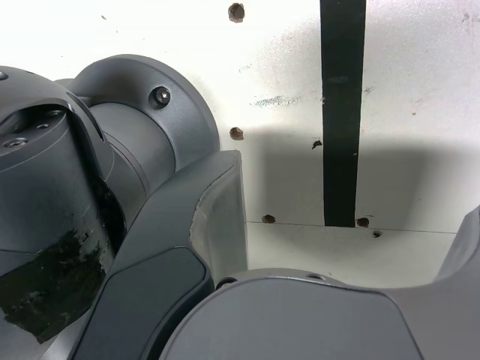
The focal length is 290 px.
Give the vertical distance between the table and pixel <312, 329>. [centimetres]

It's 13.3 cm up.

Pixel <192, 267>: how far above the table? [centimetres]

It's 12.2 cm up.

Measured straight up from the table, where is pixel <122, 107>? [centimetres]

Its height is 2.4 cm.

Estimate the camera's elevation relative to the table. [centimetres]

The camera is at 16.3 cm.

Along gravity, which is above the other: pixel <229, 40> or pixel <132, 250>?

It's pixel <132, 250>.

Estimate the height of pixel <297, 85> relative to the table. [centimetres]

It's 0.0 cm up.

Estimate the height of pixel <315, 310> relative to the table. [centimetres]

Its height is 13.0 cm.

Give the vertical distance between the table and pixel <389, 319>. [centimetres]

Its height is 12.9 cm.

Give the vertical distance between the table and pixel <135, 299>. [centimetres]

It's 13.2 cm up.

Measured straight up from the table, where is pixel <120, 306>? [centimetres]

Its height is 13.4 cm.

